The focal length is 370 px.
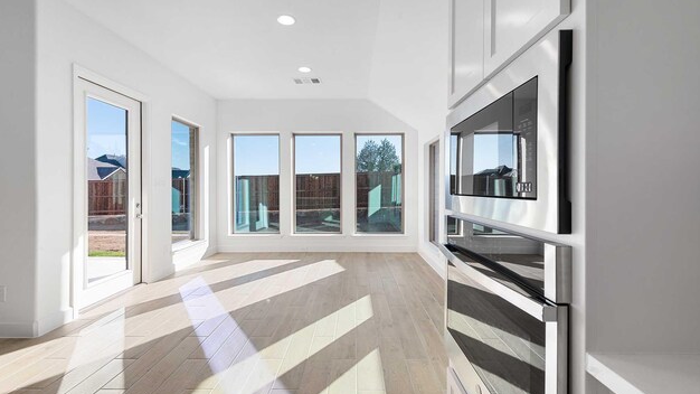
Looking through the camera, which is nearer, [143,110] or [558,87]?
[558,87]

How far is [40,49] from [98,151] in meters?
1.17

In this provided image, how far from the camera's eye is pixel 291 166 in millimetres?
6838

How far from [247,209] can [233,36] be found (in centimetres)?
359

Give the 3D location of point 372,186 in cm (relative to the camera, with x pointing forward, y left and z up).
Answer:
(687, -42, 20)

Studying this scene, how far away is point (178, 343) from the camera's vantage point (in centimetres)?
280

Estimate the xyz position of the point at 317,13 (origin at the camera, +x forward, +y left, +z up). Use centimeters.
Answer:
(353, 31, 173)

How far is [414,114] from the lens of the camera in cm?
569

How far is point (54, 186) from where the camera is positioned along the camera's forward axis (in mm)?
3139

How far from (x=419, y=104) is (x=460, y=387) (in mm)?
4259

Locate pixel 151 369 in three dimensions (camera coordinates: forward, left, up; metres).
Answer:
(2.37, 1.27, -1.10)

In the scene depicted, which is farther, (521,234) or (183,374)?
(183,374)

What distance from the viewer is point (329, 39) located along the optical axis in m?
4.11

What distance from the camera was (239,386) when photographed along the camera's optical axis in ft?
7.10

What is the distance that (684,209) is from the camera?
641mm

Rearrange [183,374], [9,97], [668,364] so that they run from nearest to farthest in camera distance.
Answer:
[668,364] < [183,374] < [9,97]

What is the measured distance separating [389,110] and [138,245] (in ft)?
14.3

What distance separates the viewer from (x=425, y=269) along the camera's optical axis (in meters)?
5.38

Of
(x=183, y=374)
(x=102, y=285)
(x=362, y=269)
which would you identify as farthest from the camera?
(x=362, y=269)

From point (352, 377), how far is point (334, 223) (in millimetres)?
4709

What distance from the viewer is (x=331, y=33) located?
12.9 feet

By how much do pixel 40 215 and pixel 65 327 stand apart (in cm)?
97
